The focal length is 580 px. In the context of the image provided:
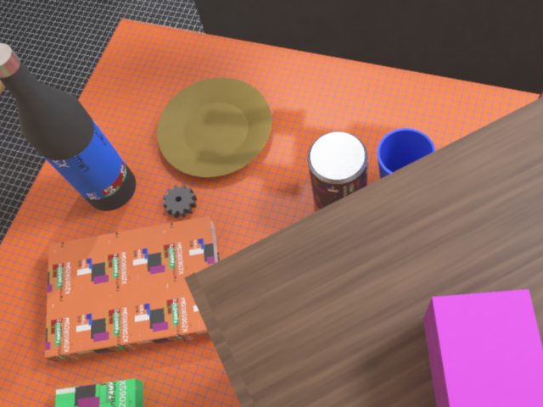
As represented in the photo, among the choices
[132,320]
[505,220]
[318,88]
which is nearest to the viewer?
[505,220]

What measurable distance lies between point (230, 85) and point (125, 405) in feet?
1.574

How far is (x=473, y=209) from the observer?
0.430m

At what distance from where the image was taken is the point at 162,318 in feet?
2.405

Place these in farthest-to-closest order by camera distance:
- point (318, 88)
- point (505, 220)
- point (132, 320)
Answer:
point (318, 88) > point (132, 320) > point (505, 220)

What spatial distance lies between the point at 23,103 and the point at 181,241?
25.7cm

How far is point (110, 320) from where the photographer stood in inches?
29.19

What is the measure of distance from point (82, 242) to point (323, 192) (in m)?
0.333

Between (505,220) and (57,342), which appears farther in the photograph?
(57,342)

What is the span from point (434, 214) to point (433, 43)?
2.656 ft

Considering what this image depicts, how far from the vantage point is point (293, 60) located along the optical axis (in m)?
0.919

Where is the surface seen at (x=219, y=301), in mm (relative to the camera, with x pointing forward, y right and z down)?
(427, -38, 72)

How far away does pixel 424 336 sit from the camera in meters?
0.396

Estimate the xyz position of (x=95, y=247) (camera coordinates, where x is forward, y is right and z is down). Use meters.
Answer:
(0.788, -0.236, 0.059)

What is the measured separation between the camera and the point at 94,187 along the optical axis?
0.783 m

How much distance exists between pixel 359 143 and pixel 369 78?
212mm

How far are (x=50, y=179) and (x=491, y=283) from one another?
69.0 cm

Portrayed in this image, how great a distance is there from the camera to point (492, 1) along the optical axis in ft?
3.300

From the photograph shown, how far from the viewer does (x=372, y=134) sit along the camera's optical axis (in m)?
0.844

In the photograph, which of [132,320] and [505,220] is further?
[132,320]

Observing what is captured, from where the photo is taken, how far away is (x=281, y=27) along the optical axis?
4.115 ft

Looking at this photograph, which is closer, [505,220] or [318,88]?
[505,220]

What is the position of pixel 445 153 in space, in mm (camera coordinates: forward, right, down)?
(452, 136, -39)
